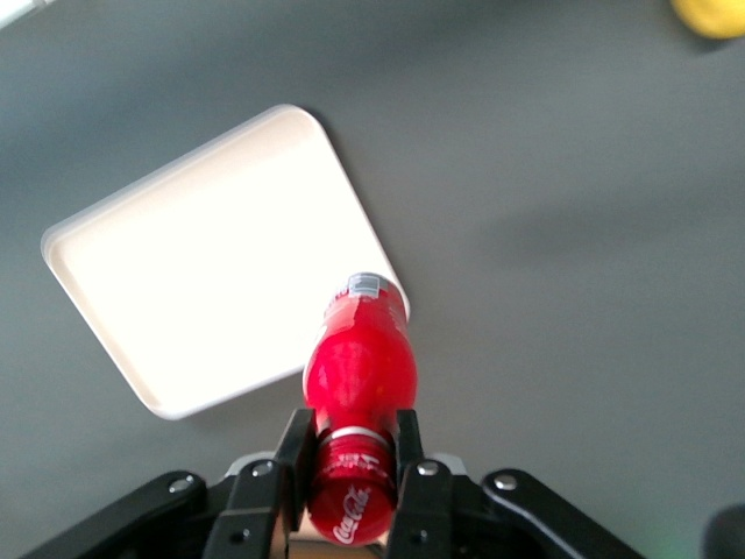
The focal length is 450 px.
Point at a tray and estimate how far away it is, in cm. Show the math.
Position in the image: (105, 303)
Opposite edges: (167, 164), (282, 376)
Size in pixels = √((282 − 167)² + (376 − 164)²) = 241 px
True size ≈ 27.7 cm
Depth = focal length × true size ÷ size in pixels = 450 × 27.7 ÷ 241 = 51.7 cm
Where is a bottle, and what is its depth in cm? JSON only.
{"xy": [359, 373], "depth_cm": 16.0}
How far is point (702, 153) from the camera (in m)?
0.43
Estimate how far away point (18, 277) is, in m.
0.55
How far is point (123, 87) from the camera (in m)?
0.47
